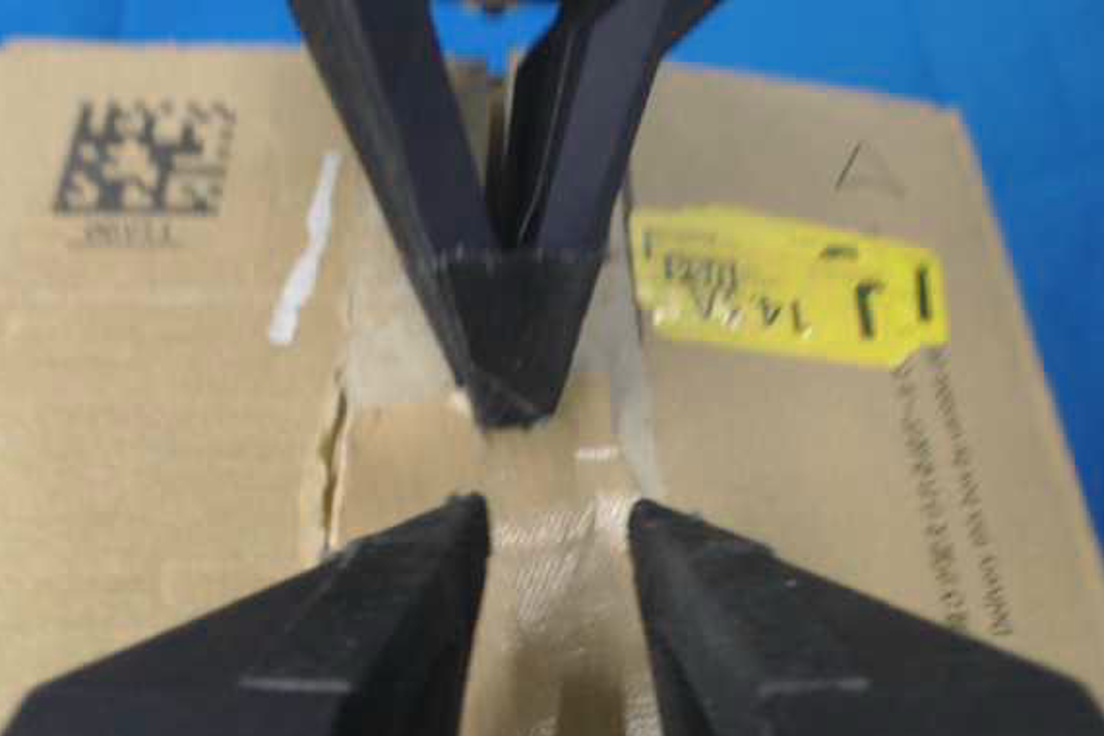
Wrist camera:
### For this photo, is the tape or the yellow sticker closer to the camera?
the tape

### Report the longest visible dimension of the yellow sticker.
5.9 centimetres

